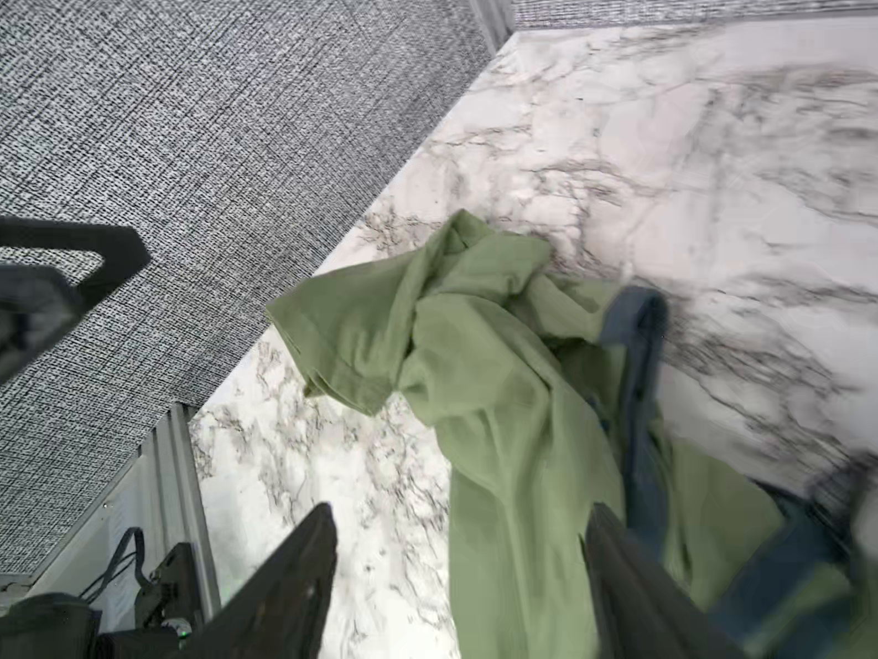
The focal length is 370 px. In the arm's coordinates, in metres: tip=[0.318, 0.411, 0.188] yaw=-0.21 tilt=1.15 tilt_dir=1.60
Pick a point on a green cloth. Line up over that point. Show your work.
Green cloth: at (450, 323)
Going straight down, the gripper lands at: (565, 557)
Error right in the picture ≈ -0.060 m
Error up in the picture ≈ 0.138 m
Picture right, in the arm's axes = (cos(yaw), sin(yaw)) = (cos(-0.21), sin(-0.21)) = (0.978, -0.208)
Picture up, in the arm's axes = (-sin(yaw), cos(yaw)) = (0.208, 0.978)
Move = error right * picture right + error up * picture up = -0.060 * (0.978, -0.208) + 0.138 * (0.208, 0.978) = (-0.030, 0.147) m
New position = tip + move = (0.318, 0.411) + (-0.030, 0.147) = (0.288, 0.558) m
Length of the move = sqrt((-0.030)^2 + 0.147^2) = 0.150 m
Lined up already (within 0.02 m)? 0.150 >= 0.02, so no
